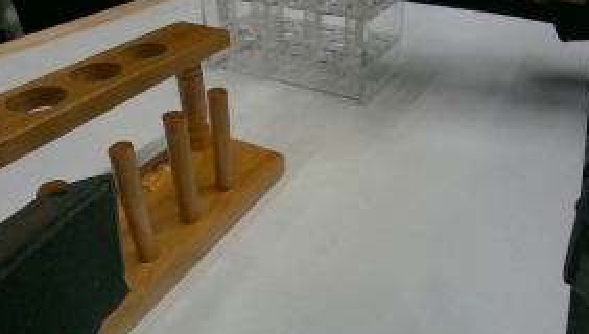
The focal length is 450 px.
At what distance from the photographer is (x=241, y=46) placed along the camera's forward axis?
40.1cm

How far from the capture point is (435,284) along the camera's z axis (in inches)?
8.25

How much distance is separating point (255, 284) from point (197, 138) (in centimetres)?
10.3

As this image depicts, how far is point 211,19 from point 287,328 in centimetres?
29.5

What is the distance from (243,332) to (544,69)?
0.375m

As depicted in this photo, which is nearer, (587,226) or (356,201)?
(587,226)

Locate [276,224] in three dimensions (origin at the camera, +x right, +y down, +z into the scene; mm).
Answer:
(-10, 31, 246)

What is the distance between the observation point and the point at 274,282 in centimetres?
21.2

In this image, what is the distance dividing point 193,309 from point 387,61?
0.303m

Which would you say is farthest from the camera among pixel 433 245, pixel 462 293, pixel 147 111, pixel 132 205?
pixel 147 111

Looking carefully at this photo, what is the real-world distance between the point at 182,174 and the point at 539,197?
0.664 ft

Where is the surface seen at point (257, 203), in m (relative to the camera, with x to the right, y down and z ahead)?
(-0.021, 0.021, 0.260)

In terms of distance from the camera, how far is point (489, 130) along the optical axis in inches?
12.83

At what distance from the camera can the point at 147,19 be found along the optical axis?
539mm

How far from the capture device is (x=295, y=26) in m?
0.369

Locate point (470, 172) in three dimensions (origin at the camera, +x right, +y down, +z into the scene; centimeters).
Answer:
(11.1, 0.3, 28.4)

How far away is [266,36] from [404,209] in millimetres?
199

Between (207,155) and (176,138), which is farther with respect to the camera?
(207,155)

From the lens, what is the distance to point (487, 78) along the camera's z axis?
0.401 m

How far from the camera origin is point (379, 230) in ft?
0.789

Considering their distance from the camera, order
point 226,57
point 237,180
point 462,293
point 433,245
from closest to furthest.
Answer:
point 462,293, point 433,245, point 237,180, point 226,57

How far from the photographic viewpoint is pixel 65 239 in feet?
0.221

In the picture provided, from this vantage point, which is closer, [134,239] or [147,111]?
[134,239]
